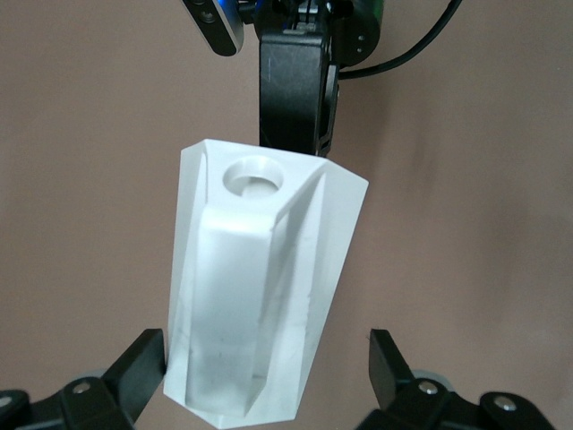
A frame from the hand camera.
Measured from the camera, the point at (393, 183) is 475 millimetres away.
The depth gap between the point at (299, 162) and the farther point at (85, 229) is 381 millimetres.
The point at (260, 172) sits 124 millimetres from the camera.
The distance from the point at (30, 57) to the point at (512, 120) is 669 millimetres.
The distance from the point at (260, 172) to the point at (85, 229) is 480 millimetres.
